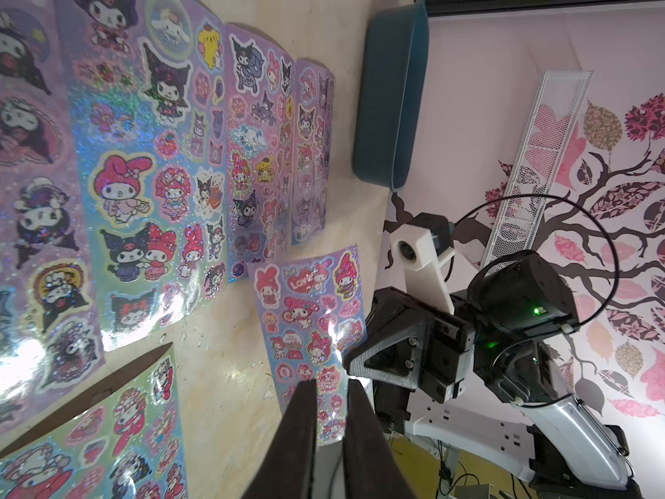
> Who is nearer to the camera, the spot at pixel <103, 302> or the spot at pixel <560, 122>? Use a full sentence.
Of the spot at pixel <103, 302> and the spot at pixel <560, 122>, the camera is closer to the spot at pixel <103, 302>.
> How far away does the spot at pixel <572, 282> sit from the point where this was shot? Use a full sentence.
The spot at pixel <572, 282> has a depth from the camera of 0.681 m.
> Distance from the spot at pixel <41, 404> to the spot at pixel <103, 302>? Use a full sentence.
distance from the spot at pixel <103, 302> to the spot at pixel <41, 404> is roughly 0.043 m
